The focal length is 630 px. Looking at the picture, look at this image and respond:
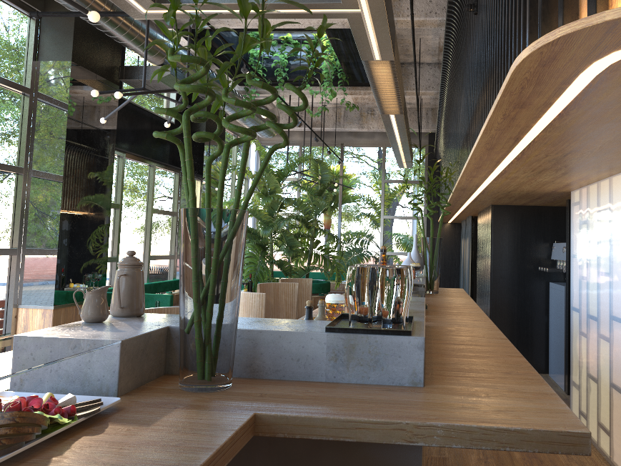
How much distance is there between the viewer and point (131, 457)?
131 cm

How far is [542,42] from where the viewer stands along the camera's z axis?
1629 millimetres

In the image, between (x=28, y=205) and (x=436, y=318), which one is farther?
(x=28, y=205)

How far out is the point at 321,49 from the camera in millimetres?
1843

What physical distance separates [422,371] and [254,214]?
8974 millimetres

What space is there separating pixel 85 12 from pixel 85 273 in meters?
4.31

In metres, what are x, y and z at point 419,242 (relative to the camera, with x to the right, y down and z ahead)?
(2.45, 0.22, 14.11)

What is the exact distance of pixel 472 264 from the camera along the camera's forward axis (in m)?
10.9

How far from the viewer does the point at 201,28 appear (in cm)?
192

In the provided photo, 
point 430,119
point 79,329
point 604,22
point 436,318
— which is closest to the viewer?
point 604,22

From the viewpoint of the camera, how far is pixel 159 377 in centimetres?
205

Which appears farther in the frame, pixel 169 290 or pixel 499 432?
pixel 169 290

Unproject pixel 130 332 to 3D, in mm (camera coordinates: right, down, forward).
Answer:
(-526, 291, 1948)

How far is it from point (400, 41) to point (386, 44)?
6769 mm

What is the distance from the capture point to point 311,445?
2.02 m

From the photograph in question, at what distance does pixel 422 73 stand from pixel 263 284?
18.7 feet

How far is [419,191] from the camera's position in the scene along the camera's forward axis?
557 inches

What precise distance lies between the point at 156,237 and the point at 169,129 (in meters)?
1.67

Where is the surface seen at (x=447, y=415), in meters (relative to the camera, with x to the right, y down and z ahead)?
(0.35, 0.47, 1.63)

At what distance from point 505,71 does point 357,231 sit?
475 inches

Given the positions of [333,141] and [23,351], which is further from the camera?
[333,141]

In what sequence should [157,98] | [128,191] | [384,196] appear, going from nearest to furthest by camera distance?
1. [128,191]
2. [157,98]
3. [384,196]

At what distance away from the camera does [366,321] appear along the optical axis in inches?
81.4
